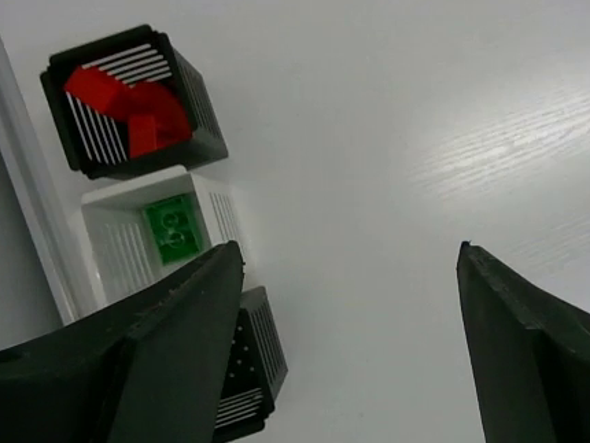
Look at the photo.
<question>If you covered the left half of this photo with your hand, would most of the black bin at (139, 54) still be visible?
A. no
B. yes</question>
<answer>A</answer>
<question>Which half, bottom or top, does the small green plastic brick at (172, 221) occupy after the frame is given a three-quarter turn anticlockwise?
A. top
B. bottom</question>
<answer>A</answer>
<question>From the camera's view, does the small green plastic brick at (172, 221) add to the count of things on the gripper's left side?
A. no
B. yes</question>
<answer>B</answer>
